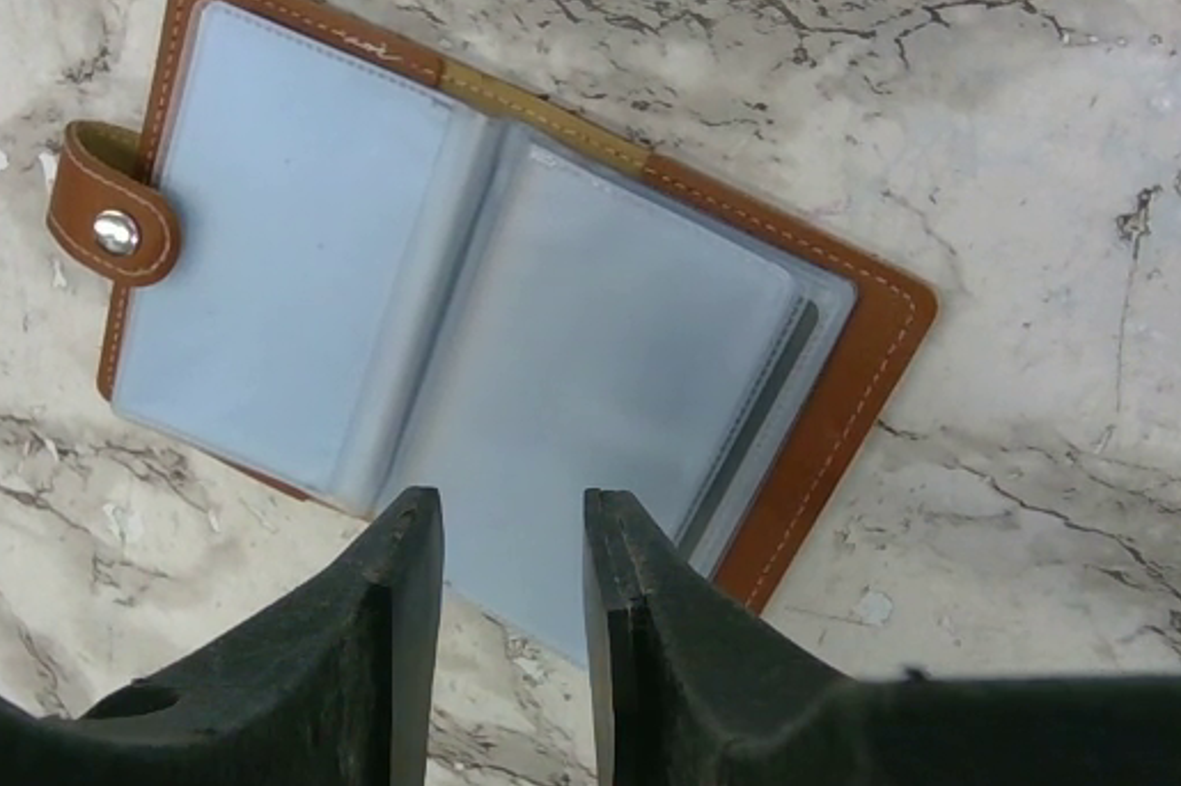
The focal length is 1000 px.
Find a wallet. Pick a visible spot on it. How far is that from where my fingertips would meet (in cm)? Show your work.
Where the fingertips would meet: pixel (514, 507), depth ≈ 14.9 cm
Wallet: pixel (455, 299), depth ≈ 19.7 cm
Ahead = object depth − fingertip depth = 19.7 − 14.9 = 4.8 cm
Right of the fingertips ≈ -1.4 cm
Down from the fingertips ≈ -3.5 cm
Distance = √(ahead² + right² + down²) = √(4.8² + (-1.4)² + (-3.5)²) = 6.1 cm
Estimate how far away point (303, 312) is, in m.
0.205
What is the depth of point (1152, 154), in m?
0.154
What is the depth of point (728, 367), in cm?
17.6
